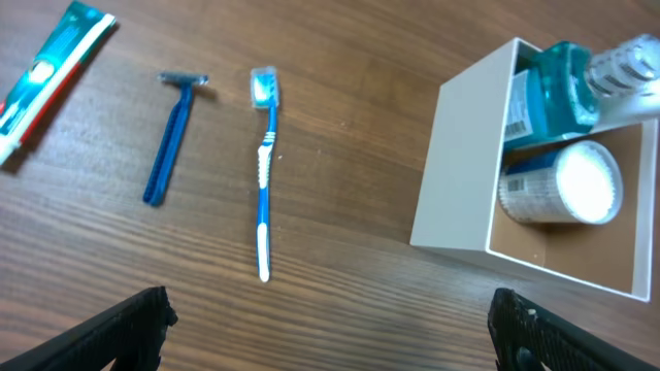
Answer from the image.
Shifting the gripper to the camera's left: is that moving closer to the blue razor at (187, 80)?
yes
Which is nearer the left edge of the frame, the blue toothbrush at (264, 75) or the toothpaste tube at (84, 25)?
the toothpaste tube
Would nudging the bottle at (571, 78) leftward in the camera's view give it more room from the blue toothbrush at (264, 75)?
no
Suppose the planner mirrors the frame horizontally. Which side, left or right, holds the box at (596, 257)?
left
To nudge the blue razor at (187, 80) with the gripper, which way should the gripper head, left or right, from the camera's view?
left
